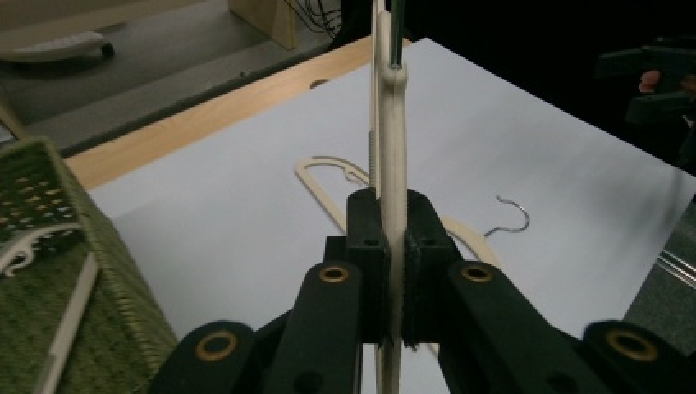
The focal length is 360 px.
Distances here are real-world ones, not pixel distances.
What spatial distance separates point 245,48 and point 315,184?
1.58 meters

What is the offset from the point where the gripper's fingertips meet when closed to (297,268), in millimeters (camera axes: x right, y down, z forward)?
(-62, 66, 255)

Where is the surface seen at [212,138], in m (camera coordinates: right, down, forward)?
(-0.183, -0.079, 0.480)

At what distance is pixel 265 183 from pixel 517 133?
0.38 meters

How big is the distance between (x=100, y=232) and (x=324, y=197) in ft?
0.73

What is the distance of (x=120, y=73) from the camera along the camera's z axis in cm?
156.3

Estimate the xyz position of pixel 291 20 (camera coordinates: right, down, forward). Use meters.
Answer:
(-0.269, -0.835, 1.676)

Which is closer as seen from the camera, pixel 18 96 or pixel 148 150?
pixel 148 150

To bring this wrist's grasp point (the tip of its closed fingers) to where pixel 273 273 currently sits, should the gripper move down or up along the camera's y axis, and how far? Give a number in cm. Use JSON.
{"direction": "down", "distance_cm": 7.0}

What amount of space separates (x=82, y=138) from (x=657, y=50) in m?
1.60

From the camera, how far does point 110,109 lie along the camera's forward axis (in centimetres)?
141.3

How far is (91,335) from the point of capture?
308 mm

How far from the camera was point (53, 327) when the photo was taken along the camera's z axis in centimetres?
30.9

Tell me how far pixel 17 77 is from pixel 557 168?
201.2 centimetres

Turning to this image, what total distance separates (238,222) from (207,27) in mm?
1844

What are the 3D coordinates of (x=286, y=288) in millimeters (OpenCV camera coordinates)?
(-61, 90, 354)

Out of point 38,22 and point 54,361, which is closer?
point 54,361

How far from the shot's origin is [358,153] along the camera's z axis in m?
0.48

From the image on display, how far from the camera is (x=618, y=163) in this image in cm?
50.2

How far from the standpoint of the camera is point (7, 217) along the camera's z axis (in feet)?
1.03

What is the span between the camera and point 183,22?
188.1 cm

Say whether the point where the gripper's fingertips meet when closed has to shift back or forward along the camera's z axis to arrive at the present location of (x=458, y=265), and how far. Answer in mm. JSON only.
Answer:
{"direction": "back", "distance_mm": 39}

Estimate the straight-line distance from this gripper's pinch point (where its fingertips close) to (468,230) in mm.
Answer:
323

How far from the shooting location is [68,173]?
11.17 inches

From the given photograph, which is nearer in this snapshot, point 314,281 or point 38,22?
point 314,281

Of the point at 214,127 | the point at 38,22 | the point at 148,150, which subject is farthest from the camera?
the point at 38,22

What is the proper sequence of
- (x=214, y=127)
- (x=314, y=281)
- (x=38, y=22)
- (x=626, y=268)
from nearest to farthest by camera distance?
(x=314, y=281)
(x=626, y=268)
(x=214, y=127)
(x=38, y=22)
